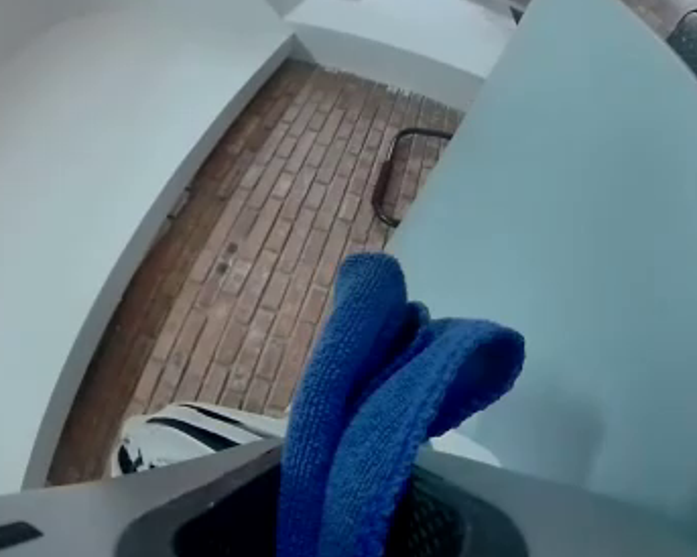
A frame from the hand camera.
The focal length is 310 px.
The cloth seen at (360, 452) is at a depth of 0.074 m.
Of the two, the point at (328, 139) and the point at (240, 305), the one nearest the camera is the point at (240, 305).
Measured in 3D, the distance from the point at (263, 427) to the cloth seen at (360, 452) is 0.537 m.
